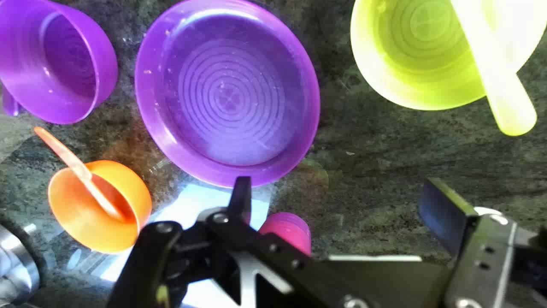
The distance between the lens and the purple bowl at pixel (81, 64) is 0.338m.
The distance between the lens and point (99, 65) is 0.291m.
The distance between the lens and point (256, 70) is 0.295m.
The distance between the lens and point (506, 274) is 0.082m.
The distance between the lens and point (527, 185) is 0.286m.
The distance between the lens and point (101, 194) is 0.372m.
